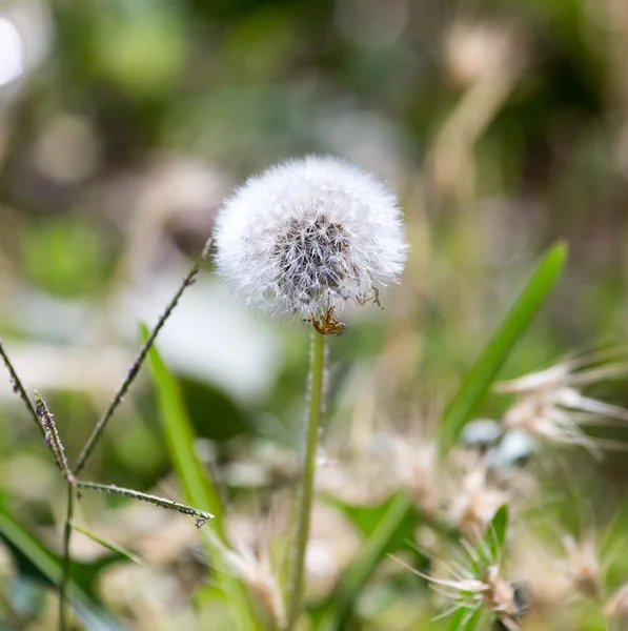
Question: Quick check: width of the white dandelion puff? A rough figure will do.
Answer: 4 centimeters

Question: I'm curious how long the dark slender stalk at x=139, y=363 is. A rough figure will do.
Answer: 5 centimeters

Question: From the camera's point of view, is the white dandelion puff or the green grass blade at x=197, y=481 farther away?
Answer: the green grass blade

